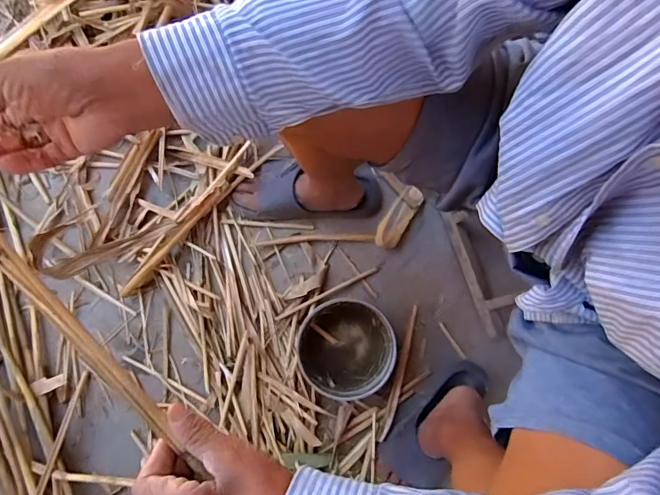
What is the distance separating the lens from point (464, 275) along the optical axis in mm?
806

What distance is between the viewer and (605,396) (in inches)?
15.87

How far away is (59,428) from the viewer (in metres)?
0.752

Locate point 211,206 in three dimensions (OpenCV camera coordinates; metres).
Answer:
(-0.219, -0.075, 0.828)

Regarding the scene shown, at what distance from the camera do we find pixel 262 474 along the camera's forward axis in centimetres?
30.9

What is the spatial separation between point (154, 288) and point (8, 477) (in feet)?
1.163

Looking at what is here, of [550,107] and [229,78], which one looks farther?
[229,78]

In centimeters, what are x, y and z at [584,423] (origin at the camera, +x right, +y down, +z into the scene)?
(22.1, 15.3, 39.6)

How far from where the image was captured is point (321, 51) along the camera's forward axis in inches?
12.82

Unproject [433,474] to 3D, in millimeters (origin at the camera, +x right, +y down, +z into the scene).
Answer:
(174, 384, 774)

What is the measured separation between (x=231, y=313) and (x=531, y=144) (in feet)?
2.008

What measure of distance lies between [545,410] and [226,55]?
41.8 centimetres

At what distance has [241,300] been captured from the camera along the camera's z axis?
2.683ft

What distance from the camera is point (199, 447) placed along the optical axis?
319mm

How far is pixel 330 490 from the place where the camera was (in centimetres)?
30.9

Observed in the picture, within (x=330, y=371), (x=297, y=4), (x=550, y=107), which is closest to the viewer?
(x=550, y=107)

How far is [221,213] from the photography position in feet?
2.748

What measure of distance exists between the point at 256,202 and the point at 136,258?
0.238 metres

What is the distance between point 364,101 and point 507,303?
560mm

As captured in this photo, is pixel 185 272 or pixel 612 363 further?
pixel 185 272

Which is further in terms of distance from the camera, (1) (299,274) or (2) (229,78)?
(1) (299,274)

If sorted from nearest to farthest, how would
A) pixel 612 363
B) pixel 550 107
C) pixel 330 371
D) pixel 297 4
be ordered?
pixel 550 107, pixel 297 4, pixel 612 363, pixel 330 371

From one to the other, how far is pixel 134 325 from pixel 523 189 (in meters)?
0.711
